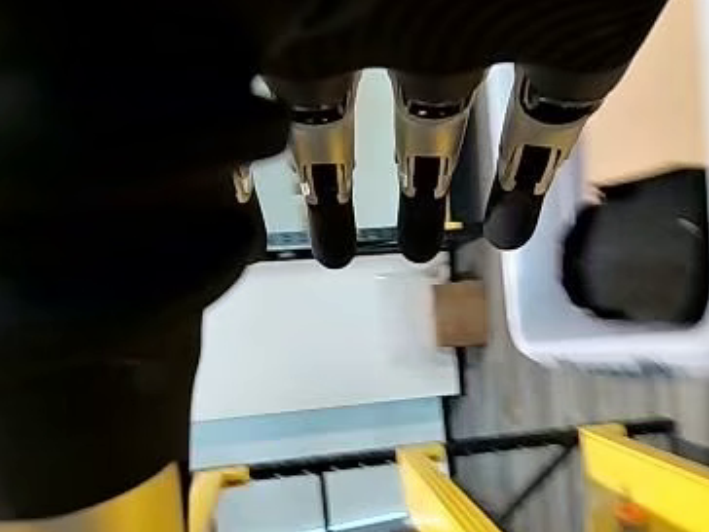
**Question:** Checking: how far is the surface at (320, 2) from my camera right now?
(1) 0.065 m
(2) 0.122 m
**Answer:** (1)

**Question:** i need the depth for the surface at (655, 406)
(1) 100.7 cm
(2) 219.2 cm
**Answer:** (1)

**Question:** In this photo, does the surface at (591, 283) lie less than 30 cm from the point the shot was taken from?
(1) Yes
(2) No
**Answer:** (2)

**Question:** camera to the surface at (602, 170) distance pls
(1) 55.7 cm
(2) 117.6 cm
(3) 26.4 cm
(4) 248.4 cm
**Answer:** (1)

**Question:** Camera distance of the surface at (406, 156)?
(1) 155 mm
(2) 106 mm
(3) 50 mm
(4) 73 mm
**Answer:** (1)

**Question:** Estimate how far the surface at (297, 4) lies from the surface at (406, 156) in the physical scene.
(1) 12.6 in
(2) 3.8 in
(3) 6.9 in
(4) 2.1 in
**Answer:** (2)

